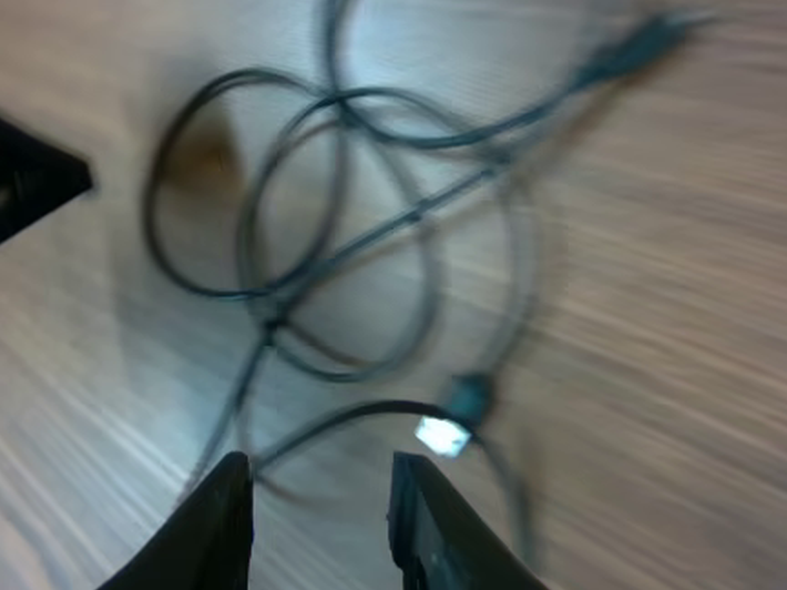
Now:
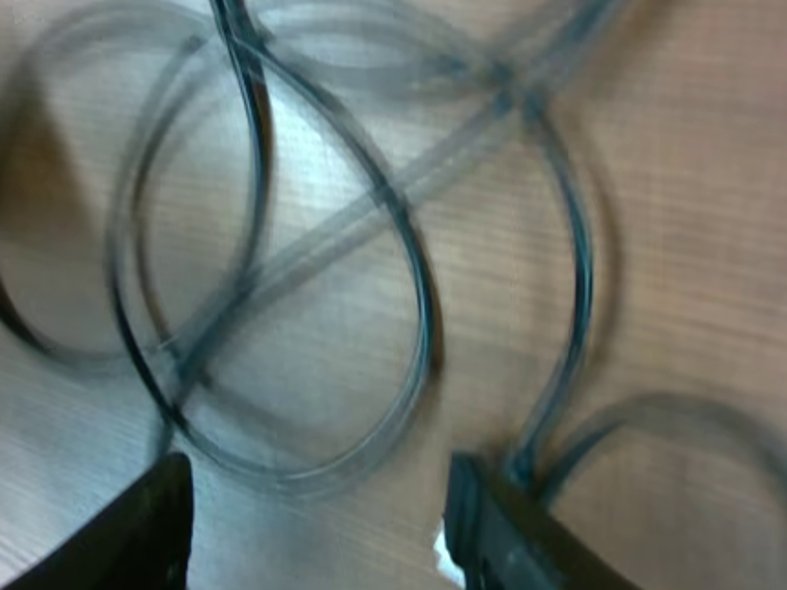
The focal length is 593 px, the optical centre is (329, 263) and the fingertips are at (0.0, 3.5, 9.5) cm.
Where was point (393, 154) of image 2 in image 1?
[421, 190]
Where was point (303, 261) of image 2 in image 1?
[357, 250]
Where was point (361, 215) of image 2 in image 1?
[395, 226]
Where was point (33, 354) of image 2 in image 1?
[179, 289]
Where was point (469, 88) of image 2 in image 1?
[471, 158]
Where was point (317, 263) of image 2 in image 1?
[366, 252]
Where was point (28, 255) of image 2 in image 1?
[180, 222]
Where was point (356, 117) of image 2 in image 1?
[403, 164]
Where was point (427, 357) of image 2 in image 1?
[425, 319]
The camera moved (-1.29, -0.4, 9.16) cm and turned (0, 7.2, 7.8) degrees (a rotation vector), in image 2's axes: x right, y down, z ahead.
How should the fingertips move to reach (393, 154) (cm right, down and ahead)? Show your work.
Match in image 1: (421, 190)
Lens distortion: small
Without the rotation = (421, 190) rotated by (0, -7.2, -7.8) degrees = (335, 184)
Parallax in x = 335 - 393 = -58 px
Pixels from centre = 335 - 329 = 6 px
Depth = (focal length * move right - pixels from centre * move ahead) / parallax = (593 * (-1.29) - 6 * 9.16) / (-58) = (-764.97 - 54.96) / (-58) = -819.93 / (-58) = 14.1 cm
Right of the camera = (x - centre x) * depth / focal length = (393 - 329) * 14.1 / 593 = 1.5 cm
Down from the camera = (y - centre y) * depth / focal length = (154 - 263) * 14.1 / 593 = -2.6 cm
Offset = (right, down, depth) - fingertips = (1.5, -2.6, 14.1) - (0.0, 3.5, 9.5) = (1.5, -6.1, 4.6) cm
Between the fingers? no
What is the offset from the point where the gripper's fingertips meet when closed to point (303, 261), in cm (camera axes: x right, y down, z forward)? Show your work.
Match in image 1: (357, 250)
Lens distortion: small
Without the rotation = (357, 250) rotated by (0, -7.2, -7.8) degrees = (281, 251)
Parallax in x = 281 - 303 = -22 px
Pixels from centre = 281 - 329 = -48 px
Depth = (focal length * move right - pixels from centre * move ahead) / parallax = (593 * (-1.29) - (-48) * 9.16) / (-22) = (-764.97 - (-439.68)) / (-22) = -325.29 / (-22) = 14.8 cm
Right of the camera = (x - centre x) * depth / focal length = (303 - 329) * 14.8 / 593 = -0.6 cm
Down from the camera = (y - centre y) * depth / focal length = (261 - 263) * 14.8 / 593 = 0.0 cm
Offset = (right, down, depth) - fingertips = (-0.6, 0.0, 14.8) - (0.0, 3.5, 9.5) = (-0.6, -3.5, 5.3) cm
Between the fingers? no
